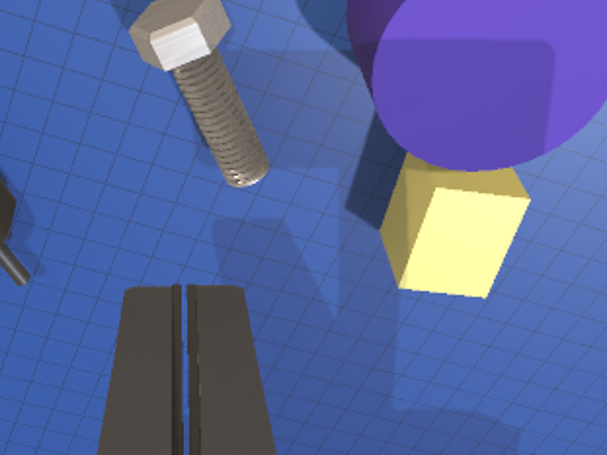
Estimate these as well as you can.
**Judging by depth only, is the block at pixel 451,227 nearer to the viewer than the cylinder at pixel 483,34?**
No

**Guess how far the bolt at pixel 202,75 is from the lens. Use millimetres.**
202 mm from the camera.

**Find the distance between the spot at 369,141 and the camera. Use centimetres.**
The camera is 23.6 cm from the spot at 369,141.

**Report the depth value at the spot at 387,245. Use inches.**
Depth: 9.7 in.

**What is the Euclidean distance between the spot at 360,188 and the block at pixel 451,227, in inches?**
Best guess: 1.2 in.

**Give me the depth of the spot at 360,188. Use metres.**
0.244 m, roughly.

